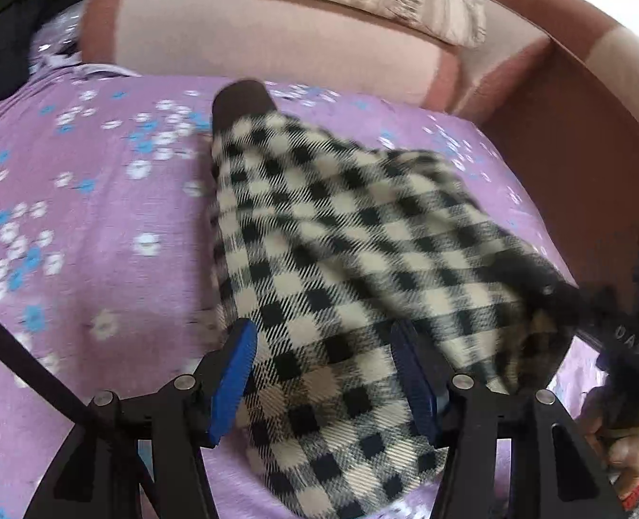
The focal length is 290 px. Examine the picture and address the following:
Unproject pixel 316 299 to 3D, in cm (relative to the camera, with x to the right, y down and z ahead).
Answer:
(-0.2, 2.2, 16.1)

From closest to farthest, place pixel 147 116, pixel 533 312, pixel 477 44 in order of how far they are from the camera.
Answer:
1. pixel 533 312
2. pixel 147 116
3. pixel 477 44

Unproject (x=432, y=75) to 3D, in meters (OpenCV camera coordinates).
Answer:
(0.241, -0.394, 0.505)

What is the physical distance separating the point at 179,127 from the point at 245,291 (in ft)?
0.865

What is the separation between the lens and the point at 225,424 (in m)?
0.073

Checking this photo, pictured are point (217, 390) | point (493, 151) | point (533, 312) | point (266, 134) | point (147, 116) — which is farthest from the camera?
point (493, 151)

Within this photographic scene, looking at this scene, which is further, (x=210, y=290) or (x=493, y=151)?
(x=493, y=151)

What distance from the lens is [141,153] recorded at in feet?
0.892

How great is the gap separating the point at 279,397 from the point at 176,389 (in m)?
0.084

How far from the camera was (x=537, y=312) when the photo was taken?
0.127 meters

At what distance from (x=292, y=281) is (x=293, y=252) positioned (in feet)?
0.064

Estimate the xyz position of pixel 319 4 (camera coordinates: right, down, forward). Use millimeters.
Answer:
(-2, -426, 352)

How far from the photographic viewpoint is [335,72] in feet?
1.512

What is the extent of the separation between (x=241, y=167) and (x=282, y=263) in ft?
0.318

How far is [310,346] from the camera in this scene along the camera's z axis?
0.150m

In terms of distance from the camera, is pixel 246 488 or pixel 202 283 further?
pixel 202 283

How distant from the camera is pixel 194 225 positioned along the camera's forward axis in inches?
10.07

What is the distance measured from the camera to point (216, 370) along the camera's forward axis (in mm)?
82

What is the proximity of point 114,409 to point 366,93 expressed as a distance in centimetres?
60.3

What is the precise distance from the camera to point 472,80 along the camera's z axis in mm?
538

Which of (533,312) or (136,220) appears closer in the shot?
(533,312)

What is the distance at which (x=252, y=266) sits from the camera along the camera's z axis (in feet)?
0.582

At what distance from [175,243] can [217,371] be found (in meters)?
0.192
